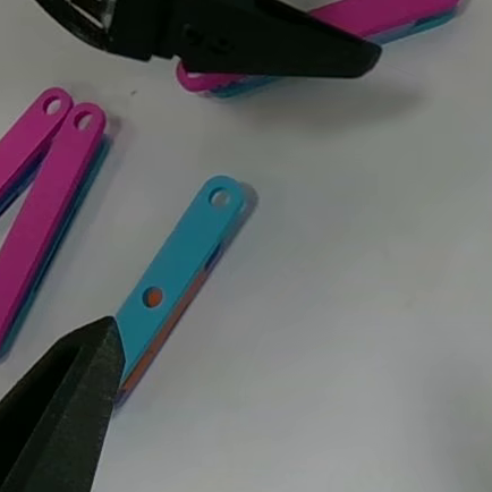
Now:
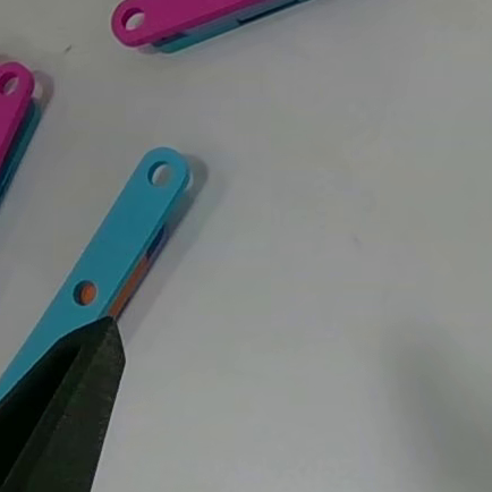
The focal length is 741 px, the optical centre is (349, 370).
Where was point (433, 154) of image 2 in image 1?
[452, 186]
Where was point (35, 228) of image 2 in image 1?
[105, 243]
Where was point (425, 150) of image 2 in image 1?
[445, 182]
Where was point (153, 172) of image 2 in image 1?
[212, 197]
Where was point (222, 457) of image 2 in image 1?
[271, 437]
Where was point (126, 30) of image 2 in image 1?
[188, 77]
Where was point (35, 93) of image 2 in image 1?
[106, 129]
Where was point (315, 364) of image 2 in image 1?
[352, 359]
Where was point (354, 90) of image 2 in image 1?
[385, 132]
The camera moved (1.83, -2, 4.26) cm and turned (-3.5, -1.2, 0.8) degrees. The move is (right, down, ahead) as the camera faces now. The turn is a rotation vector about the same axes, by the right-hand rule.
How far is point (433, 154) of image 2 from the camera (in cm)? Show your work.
Match in image 1: (452, 186)
Lens distortion: small
Corrected for the turn = (452, 186) rotated by (3.5, 1.2, -0.8) degrees = (467, 135)
Shift in x = 467 - 433 = 34 px
Pixels from centre = 467 - 349 = 118 px
Depth = (focal length * move right - pixels from centre * move ahead) / shift = (741 * 1.83 - 118 * 4.26) / 34 = (1356.03 - 502.68) / 34 = 853.35 / 34 = 25.1 cm
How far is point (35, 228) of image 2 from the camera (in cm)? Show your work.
Match in image 1: (105, 243)
Lens distortion: small
Corrected for the turn = (105, 243) rotated by (3.5, 1.2, -0.8) degrees = (117, 200)
Shift in x = 117 - 35 = 82 px
Pixels from centre = 117 - 349 = -232 px
Depth = (focal length * move right - pixels from centre * move ahead) / shift = (741 * 1.83 - (-232) * 4.26) / 82 = (1356.03 - (-988.32)) / 82 = 2344.35 / 82 = 28.6 cm
